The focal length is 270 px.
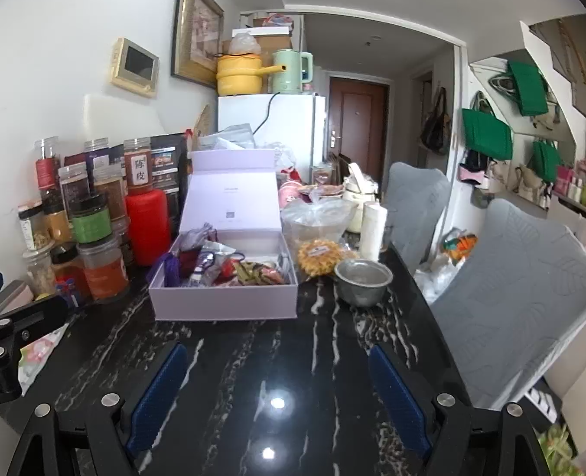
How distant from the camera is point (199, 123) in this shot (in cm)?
80.1

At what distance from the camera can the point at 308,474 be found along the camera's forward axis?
0.562 feet

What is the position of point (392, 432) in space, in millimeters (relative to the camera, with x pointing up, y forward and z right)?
(-200, 212, 110)

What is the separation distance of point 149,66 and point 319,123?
30.70 inches

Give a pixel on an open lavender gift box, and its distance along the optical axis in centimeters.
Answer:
(225, 305), 36.6 centimeters

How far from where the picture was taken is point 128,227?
0.451 metres

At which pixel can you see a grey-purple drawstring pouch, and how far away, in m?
(194, 238), 0.455 m

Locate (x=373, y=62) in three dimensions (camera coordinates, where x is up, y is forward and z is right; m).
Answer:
(2.192, 2.680, 1.005)

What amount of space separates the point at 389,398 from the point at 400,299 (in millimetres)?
399

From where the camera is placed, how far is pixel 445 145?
1877mm

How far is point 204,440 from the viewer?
196 millimetres

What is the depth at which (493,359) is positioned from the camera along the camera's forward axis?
15.72 inches

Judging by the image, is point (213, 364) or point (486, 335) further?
point (486, 335)

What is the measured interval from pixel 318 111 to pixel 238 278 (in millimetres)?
1006

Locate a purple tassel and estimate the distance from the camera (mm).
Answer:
(171, 266), 420 mm

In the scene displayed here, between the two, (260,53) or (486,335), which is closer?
(486,335)

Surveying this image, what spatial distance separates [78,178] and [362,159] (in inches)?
158.03

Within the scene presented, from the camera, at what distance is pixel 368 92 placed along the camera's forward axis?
11.590 feet

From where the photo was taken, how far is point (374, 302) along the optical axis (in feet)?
1.354

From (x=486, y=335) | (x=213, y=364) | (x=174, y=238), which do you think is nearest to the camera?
(x=213, y=364)

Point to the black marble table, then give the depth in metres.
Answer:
(275, 364), 0.304 metres

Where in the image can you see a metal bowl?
[362,280]
